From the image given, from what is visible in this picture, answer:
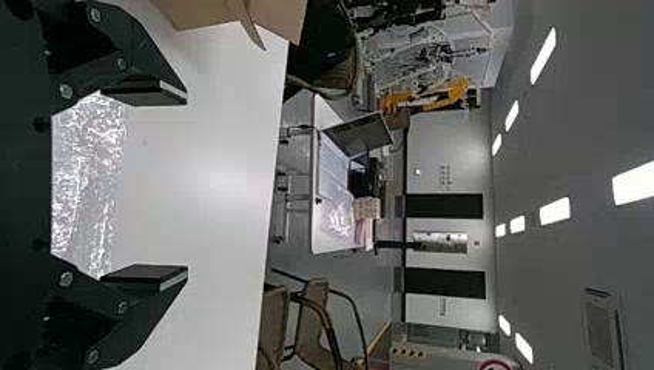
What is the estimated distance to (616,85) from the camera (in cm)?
313.9

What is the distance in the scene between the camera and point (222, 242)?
51.7cm

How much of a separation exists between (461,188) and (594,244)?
4.373 m

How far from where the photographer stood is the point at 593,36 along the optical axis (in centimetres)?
360.2

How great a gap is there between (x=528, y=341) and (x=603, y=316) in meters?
3.064

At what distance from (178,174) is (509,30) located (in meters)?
7.803

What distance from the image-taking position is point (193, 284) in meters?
0.454

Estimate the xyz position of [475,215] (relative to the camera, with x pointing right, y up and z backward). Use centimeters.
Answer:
(336.5, -74.3, -783.2)

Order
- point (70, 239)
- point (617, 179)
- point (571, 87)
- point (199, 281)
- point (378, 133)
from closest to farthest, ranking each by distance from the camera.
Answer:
point (70, 239) → point (199, 281) → point (378, 133) → point (617, 179) → point (571, 87)

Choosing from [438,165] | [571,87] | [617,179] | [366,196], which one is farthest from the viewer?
[438,165]

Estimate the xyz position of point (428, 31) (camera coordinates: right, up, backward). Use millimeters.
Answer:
(1346, 2138, -4686)

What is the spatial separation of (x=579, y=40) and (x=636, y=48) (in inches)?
48.65

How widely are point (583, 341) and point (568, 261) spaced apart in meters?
0.935

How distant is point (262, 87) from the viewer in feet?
2.109

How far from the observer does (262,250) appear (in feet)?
2.071

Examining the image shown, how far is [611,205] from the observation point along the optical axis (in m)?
3.214

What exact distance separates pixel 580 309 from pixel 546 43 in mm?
3666

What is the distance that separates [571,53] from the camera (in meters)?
4.146

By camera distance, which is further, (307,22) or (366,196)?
(366,196)

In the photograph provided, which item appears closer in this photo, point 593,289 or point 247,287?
point 247,287

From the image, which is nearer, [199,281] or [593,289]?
[199,281]

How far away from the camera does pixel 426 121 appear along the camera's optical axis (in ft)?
26.173

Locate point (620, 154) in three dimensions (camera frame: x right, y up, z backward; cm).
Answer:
(265.7, 26.3, -305.8)
